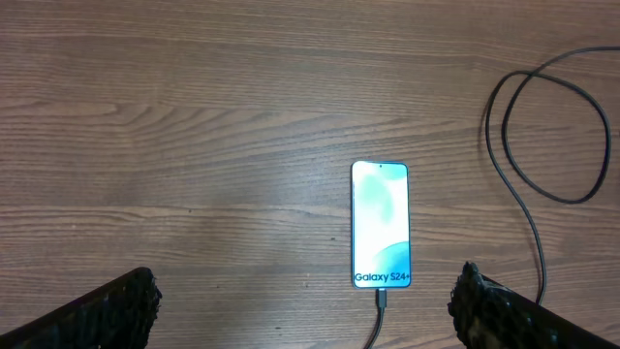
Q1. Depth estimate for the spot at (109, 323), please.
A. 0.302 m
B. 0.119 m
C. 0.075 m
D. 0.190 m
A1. C

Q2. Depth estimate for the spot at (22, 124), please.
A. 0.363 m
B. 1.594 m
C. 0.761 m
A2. A

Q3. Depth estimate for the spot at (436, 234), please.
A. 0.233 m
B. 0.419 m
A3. B

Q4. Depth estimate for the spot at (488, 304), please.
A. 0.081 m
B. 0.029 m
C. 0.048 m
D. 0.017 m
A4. A

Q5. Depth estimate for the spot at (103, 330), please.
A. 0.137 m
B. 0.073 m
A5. B

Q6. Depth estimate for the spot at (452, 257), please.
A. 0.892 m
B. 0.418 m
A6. B

